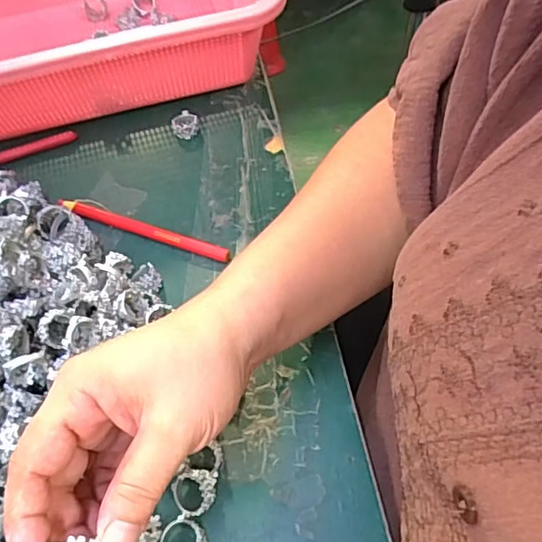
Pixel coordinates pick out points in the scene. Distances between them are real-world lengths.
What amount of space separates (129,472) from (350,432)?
5.62 inches

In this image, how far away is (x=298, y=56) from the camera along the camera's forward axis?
153.3cm

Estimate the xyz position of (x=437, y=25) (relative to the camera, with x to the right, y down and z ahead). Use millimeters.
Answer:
(86, -127, 282)

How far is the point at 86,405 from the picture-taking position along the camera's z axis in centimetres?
21.1

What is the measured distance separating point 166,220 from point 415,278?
0.216m

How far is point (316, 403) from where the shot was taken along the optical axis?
31.8cm

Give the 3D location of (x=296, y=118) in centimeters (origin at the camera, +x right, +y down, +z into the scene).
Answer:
(6.8, -42.1, 148.5)

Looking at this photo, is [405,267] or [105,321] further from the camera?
[105,321]

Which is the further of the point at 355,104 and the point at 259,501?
the point at 355,104

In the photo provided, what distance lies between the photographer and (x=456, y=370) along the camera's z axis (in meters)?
0.200

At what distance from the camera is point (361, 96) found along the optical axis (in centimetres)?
167.1

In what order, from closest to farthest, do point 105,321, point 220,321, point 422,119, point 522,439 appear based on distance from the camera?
point 522,439 < point 220,321 < point 422,119 < point 105,321

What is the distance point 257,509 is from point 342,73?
1519 mm

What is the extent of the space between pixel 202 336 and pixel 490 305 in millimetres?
113

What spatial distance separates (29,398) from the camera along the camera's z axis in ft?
0.972

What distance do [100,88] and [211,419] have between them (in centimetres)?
30.0

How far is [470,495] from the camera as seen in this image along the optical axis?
7.20 inches

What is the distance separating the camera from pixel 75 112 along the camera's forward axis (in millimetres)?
435

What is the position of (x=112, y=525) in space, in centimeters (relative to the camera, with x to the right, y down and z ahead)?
(-6.1, 9.8, 20.5)

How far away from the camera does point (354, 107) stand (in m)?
1.490

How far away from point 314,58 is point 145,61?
125.9 cm

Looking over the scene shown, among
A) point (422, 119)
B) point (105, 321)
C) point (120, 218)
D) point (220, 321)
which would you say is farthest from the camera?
point (120, 218)

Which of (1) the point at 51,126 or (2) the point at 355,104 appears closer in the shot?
(1) the point at 51,126
